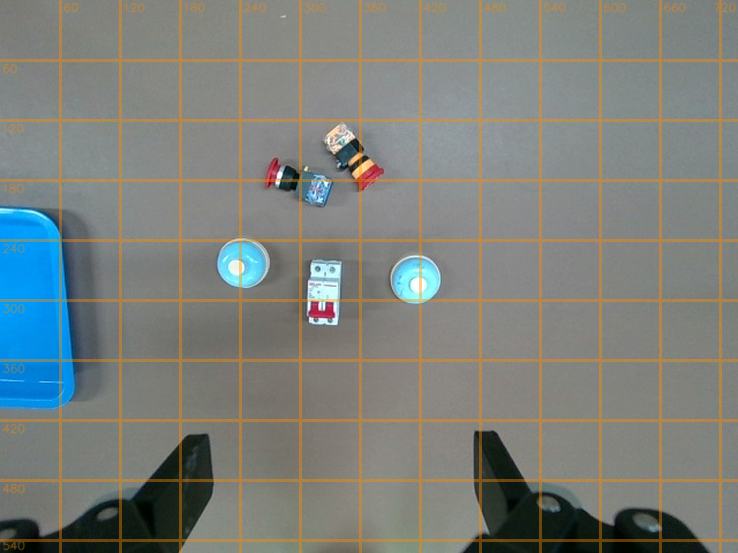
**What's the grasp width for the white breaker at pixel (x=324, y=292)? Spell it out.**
four centimetres

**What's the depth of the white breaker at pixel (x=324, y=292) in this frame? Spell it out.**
fifty-two centimetres

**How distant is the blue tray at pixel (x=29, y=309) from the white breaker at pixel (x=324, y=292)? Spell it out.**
forty-one centimetres

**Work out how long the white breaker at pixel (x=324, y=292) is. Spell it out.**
eight centimetres

